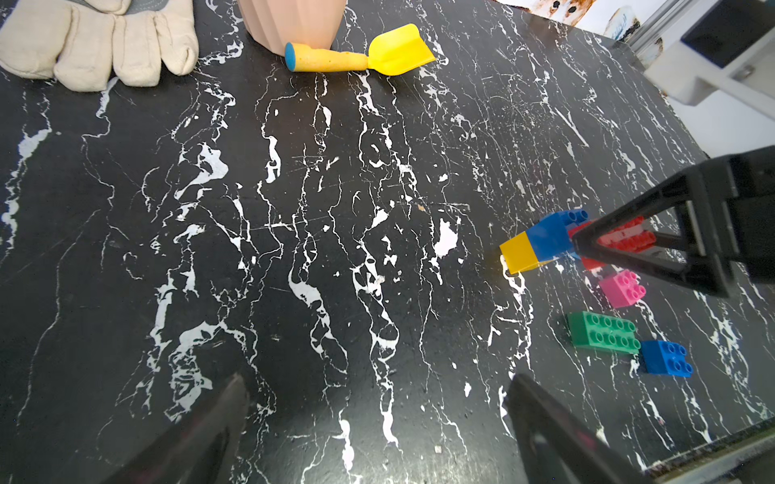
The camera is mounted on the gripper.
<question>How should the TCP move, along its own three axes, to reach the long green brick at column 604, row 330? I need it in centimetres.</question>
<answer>right: 23 / down: 12 / forward: 14</answer>
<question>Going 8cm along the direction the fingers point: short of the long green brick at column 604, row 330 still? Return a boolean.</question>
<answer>True</answer>
